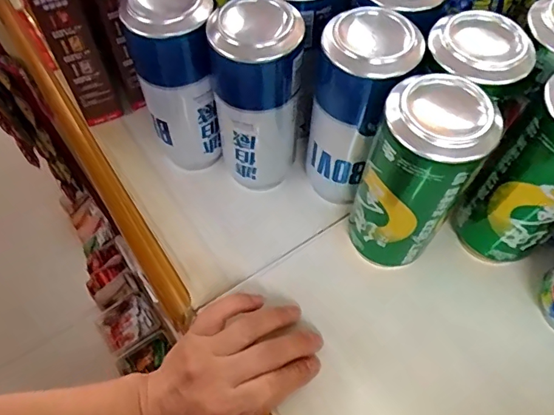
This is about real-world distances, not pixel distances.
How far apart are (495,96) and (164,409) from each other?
0.310 meters

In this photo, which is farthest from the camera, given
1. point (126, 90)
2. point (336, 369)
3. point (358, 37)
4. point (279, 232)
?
point (126, 90)

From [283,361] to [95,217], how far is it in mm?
1719

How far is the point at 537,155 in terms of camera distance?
30.1 centimetres

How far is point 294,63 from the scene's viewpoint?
1.006 ft

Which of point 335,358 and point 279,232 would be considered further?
point 279,232

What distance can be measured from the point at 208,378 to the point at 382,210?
0.543ft

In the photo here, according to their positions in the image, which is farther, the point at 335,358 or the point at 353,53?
the point at 335,358

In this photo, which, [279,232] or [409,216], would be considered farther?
[279,232]

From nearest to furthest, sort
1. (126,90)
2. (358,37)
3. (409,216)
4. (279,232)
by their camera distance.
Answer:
(358,37), (409,216), (279,232), (126,90)

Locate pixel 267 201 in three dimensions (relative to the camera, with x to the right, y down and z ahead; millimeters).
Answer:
(-9, -6, 429)

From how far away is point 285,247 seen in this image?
0.401 meters

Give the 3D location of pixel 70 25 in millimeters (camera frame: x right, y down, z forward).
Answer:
(-169, -149, 367)

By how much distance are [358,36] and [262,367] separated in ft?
0.746

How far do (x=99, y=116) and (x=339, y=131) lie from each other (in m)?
0.261

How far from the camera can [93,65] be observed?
0.414m

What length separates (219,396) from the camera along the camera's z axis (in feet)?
1.050

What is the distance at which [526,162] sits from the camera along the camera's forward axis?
1.011 feet

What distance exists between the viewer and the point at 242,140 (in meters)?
0.363

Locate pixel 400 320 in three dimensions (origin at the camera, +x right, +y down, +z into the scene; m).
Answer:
(0.097, 0.089, 0.379)

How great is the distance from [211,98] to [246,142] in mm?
47

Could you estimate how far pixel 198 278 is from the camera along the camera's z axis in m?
0.389

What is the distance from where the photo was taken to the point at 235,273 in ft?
1.287
